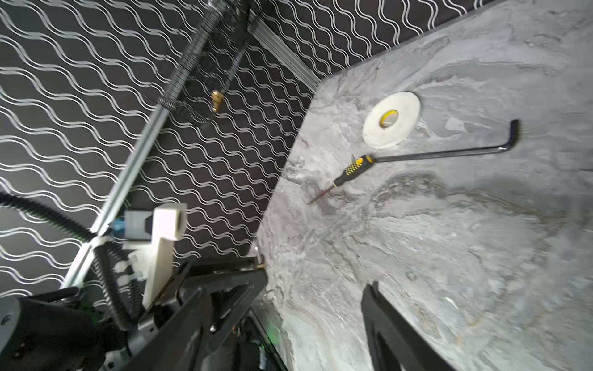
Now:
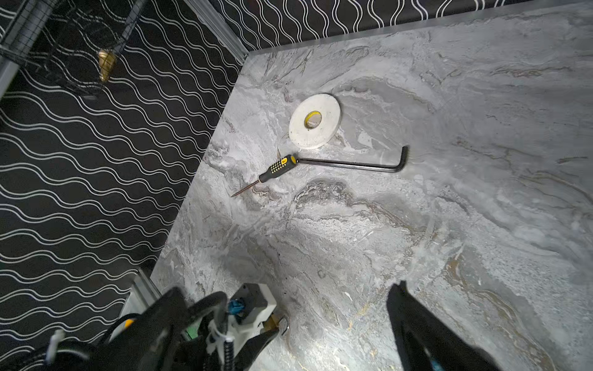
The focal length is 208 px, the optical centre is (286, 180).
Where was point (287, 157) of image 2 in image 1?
[363, 157]
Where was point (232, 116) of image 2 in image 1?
[307, 134]
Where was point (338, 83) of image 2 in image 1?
[415, 79]
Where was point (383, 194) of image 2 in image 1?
[488, 178]
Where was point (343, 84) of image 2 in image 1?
[422, 78]
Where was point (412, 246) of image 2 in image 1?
[546, 238]
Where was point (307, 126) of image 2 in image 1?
[382, 126]
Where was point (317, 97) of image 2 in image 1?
[392, 97]
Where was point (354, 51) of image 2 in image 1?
[431, 44]
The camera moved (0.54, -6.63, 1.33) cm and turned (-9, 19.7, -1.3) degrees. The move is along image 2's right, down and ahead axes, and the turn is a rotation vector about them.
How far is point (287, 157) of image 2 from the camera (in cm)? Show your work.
Same point in image 1: (363, 157)
Lens distortion: small
Corrected for the turn = (363, 157) rotated by (9, -19.7, 1.3) degrees = (290, 126)
Shift in y = 126 − 157 = -31 px
Pixels from centre = 126 − 180 = -54 px
Depth = (focal length × move down − pixels from centre × move ahead) / shift = (208 × (-6.63) − (-54) × 1.33) / (-31) = (-1379.04 − (-71.82)) / (-31) = -1307.22 / (-31) = 42.2 cm
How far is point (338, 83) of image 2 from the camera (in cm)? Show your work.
Same point in image 1: (415, 79)
Lens distortion: small, but non-square pixels can throw off triangulation
Depth ≈ 44.7 cm
